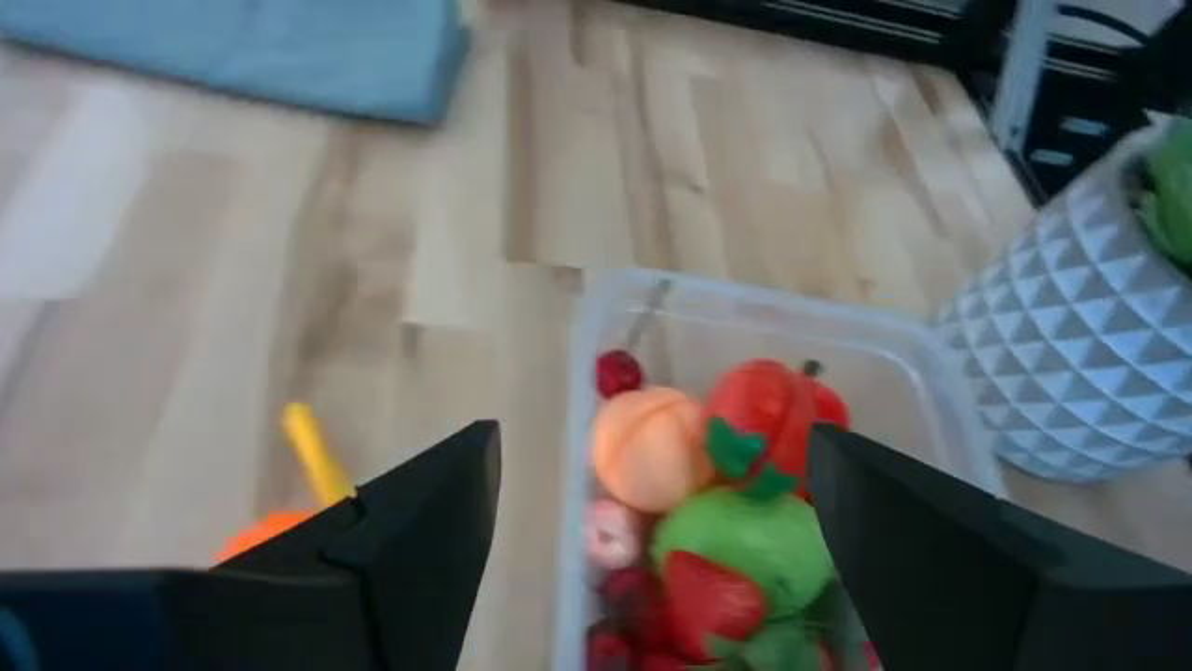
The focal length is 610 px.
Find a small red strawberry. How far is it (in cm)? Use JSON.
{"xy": [717, 608], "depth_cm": 19.6}
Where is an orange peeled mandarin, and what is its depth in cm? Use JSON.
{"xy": [652, 465], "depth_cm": 22.6}
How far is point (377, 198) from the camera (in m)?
0.32
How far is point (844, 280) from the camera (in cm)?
36.9
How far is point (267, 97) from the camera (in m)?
0.34
